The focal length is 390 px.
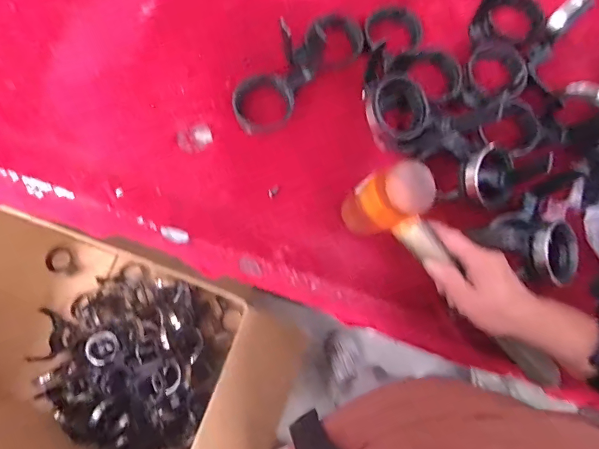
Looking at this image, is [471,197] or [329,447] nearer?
[329,447]

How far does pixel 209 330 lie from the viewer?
1.037 metres

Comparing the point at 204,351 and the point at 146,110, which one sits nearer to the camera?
the point at 146,110

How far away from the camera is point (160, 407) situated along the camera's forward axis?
0.912 meters

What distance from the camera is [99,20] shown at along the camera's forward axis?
0.488 metres

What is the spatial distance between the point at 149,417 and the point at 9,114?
0.742 m

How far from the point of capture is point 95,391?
0.899 metres

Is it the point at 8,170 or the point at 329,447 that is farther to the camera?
the point at 8,170

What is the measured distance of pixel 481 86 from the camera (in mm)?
483

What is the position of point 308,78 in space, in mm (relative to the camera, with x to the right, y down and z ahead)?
(10, -174, 469)

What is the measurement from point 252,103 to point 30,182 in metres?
0.275

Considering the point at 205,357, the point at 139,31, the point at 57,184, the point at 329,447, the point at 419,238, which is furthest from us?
the point at 205,357

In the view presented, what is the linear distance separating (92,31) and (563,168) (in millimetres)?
600

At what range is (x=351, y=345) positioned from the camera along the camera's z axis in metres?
1.102

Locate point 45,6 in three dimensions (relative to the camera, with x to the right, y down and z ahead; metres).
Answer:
(-0.330, -0.283, 0.489)

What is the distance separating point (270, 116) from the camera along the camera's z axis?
46.6 cm

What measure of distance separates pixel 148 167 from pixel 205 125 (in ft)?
0.279

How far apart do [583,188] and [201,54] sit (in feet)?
1.579

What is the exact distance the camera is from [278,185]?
1.530ft

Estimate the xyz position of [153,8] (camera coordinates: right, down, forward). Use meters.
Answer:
(-0.190, -0.279, 0.498)

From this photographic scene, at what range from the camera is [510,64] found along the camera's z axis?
1.647 feet

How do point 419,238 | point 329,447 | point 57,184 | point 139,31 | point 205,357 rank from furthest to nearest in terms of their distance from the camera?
point 205,357 → point 139,31 → point 57,184 → point 419,238 → point 329,447

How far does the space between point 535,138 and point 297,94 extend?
28.8 cm
